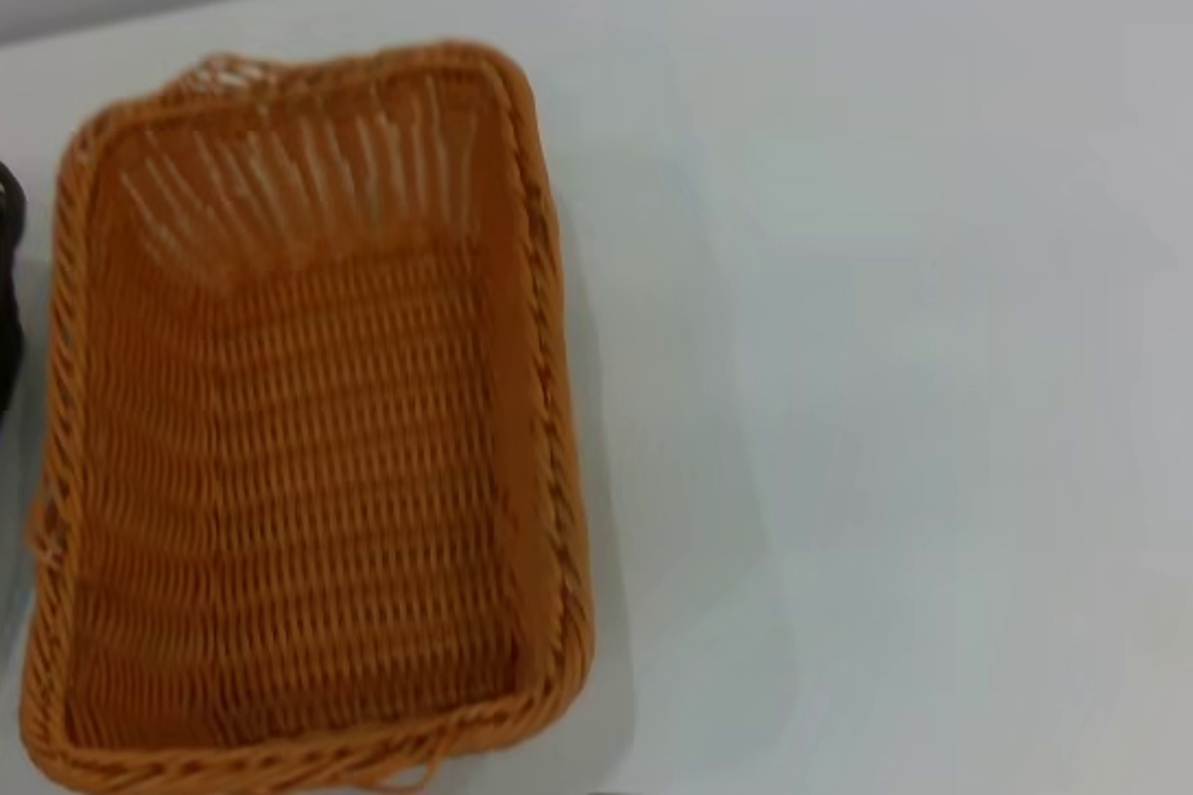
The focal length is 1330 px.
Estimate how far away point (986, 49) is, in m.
0.605
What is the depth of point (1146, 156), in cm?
56.6
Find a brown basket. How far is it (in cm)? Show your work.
Location: (311, 525)
Endpoints: (49, 436), (568, 409)
Apparent size = √((568 − 49)² + (436 − 409)²) = 520 px
Actual size ≈ 19.7 cm
Depth = focal length × actual size / apparent size = 1330 × 19.7 / 520 = 50.4 cm
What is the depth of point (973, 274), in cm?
55.7
